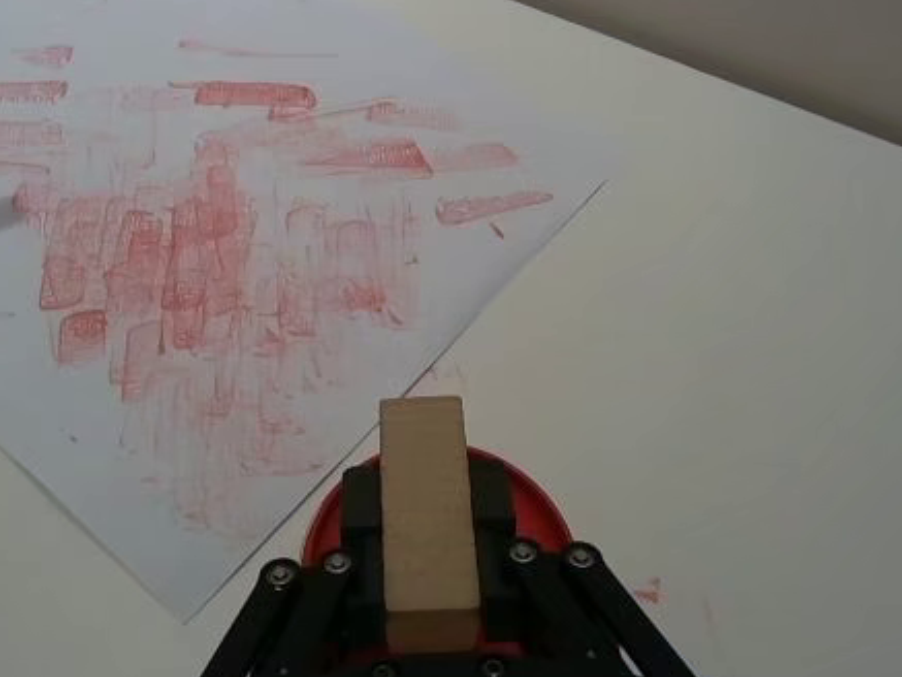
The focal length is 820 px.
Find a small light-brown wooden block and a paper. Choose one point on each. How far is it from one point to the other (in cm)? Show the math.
Small light-brown wooden block: at (430, 558), depth ≈ 14.4 cm
Paper: at (178, 205), depth ≈ 25.7 cm
Gap in the image plane ≈ 10.5 cm
Depth gap = 25.7 - 14.4 = 11.3 cm
Straight-line distance = sqrt(gap in the image plane^2 + depth gap^2) = sqrt(10.5^2 + 11.3^2) = 15.4 cm
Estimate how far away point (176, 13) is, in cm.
31.5
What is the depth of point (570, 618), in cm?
12.9
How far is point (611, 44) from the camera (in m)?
0.337
